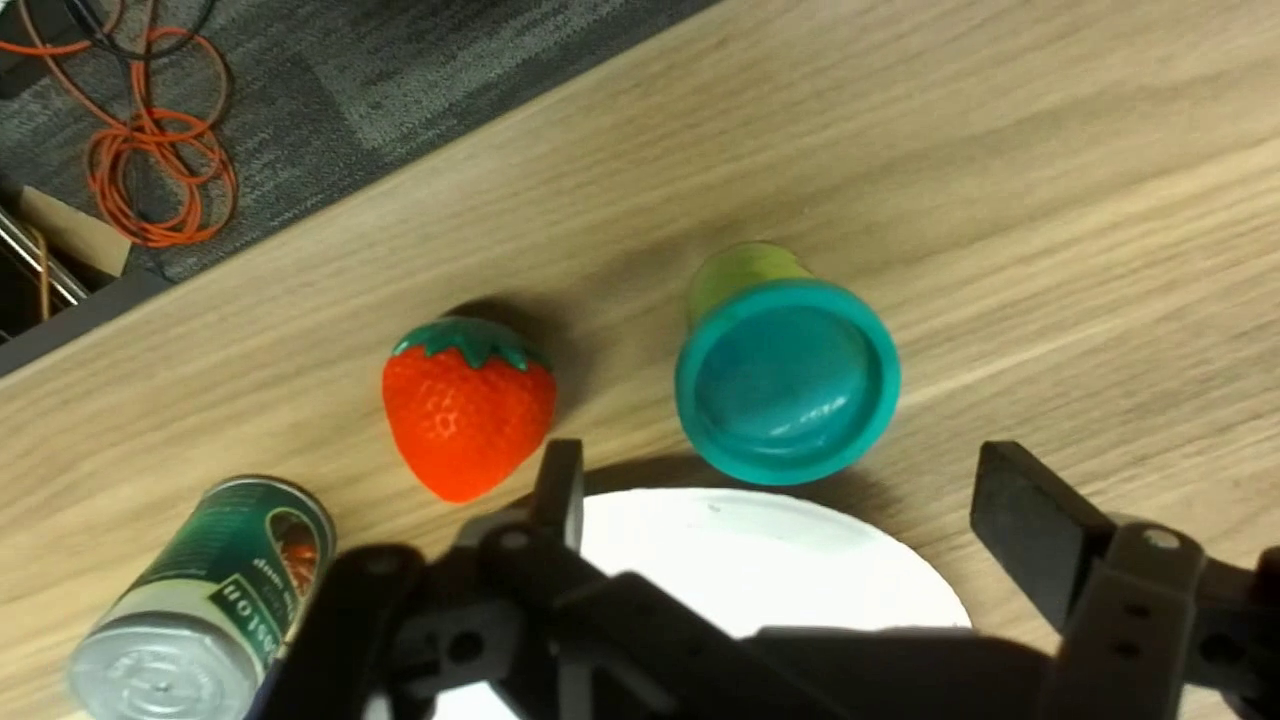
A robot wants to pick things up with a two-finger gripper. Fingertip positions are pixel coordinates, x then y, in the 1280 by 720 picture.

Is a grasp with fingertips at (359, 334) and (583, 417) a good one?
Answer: Yes

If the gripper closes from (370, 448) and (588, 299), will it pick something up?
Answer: Yes

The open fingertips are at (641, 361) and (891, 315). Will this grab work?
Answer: Yes

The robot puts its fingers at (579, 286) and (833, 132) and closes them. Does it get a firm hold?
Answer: No

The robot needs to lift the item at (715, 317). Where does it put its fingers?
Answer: [[638, 392], [901, 283]]

